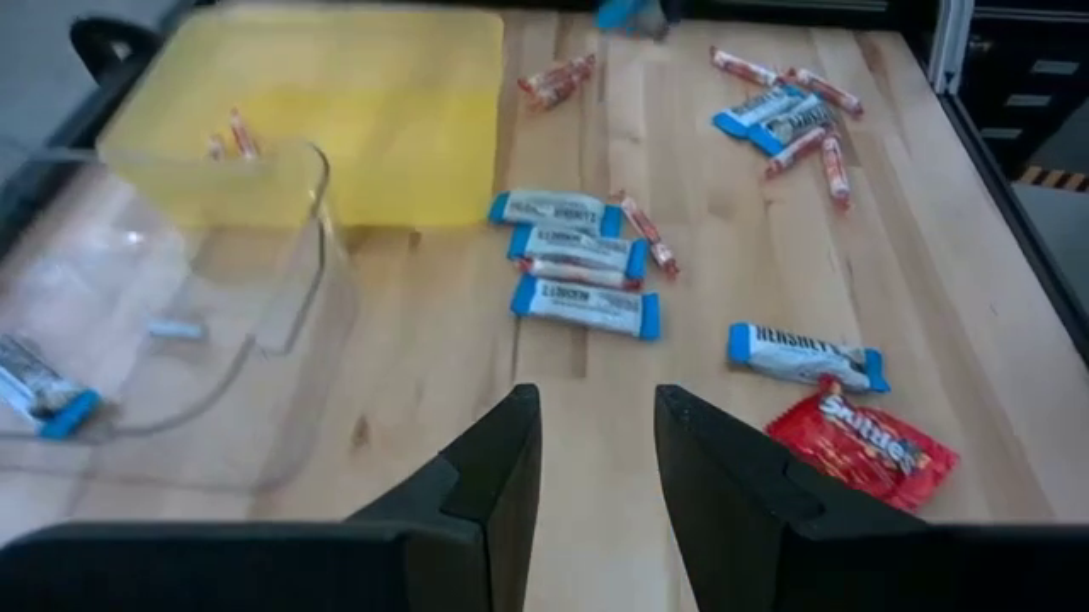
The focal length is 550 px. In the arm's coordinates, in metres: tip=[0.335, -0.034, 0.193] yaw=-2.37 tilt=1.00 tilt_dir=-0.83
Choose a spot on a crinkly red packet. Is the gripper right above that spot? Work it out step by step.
Crinkly red packet: at (853, 441)
Going straight down, the gripper lands at: (554, 597)
Offset right in the image ≈ 0.162 m
Offset up in the image ≈ 0.074 m
Image right, in the arm's axes = (cos(yaw), sin(yaw)) = (cos(-2.37), sin(-2.37)) = (-0.717, -0.697)
Image up, in the arm's axes = (-sin(yaw), cos(yaw)) = (0.697, -0.717)
Move = offset right × image right + offset up × image up = 0.162 × (-0.717, -0.697) + 0.074 × (0.697, -0.717) = (-0.065, -0.166) m
New position = tip + move = (0.335, -0.034) + (-0.065, -0.166) = (0.270, -0.200) m
Length of the move = √((-0.065)² + (-0.166)²) = 0.178 m
Lined up (within 0.02 m)? 0.178 ≥ 0.02, so no
